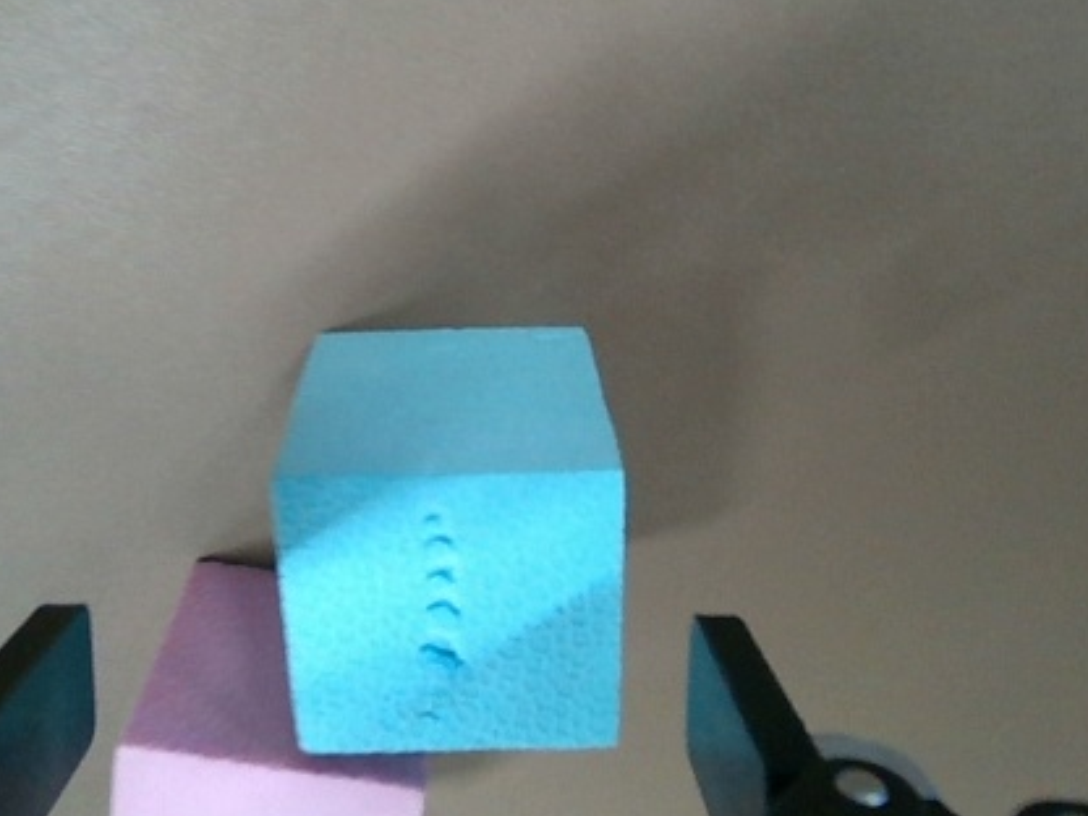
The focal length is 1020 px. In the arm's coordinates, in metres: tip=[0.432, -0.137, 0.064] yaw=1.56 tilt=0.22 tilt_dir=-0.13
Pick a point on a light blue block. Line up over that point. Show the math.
Light blue block: pixel (451, 495)
Spot straight below the gripper: (397, 620)
Offset right in the image ≈ 0.010 m
Offset up in the image ≈ 0.024 m
Image right, in the arm's axes = (cos(yaw), sin(yaw)) = (cos(1.56), sin(1.56)) = (0.011, 1.000)
Image up, in the arm's axes = (-sin(yaw), cos(yaw)) = (-1.000, 0.011)
Move = offset right × image right + offset up × image up = 0.010 × (0.011, 1.000) + 0.024 × (-1.000, 0.011) = (-0.024, 0.010) m
Target = tip + move = (0.432, -0.137) + (-0.024, 0.010) = (0.408, -0.127) m
Distance to move = √((-0.024)² + 0.010²) = 0.026 m
Lined up before the move (within 0.02 m)? 0.026 ≥ 0.02, so no
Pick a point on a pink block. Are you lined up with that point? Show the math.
Pink block: pixel (223, 809)
Spot straight below the gripper: (397, 620)
Offset right in the image ≈ -0.036 m
Offset up in the image ≈ -0.045 m
Image right, in the arm's axes = (cos(yaw), sin(yaw)) = (cos(1.56), sin(1.56)) = (0.011, 1.000)
Image up, in the arm's axes = (-sin(yaw), cos(yaw)) = (-1.000, 0.011)
Move = offset right × image right + offset up × image up = -0.036 × (0.011, 1.000) + (-0.045) × (-1.000, 0.011) = (0.045, -0.036) m
Target = tip + move = (0.432, -0.137) + (0.045, -0.036) = (0.477, -0.173) m
Distance to move = √(0.045² + (-0.036)²) = 0.058 m
Lined up (within 0.02 m)? 0.058 ≥ 0.02, so no
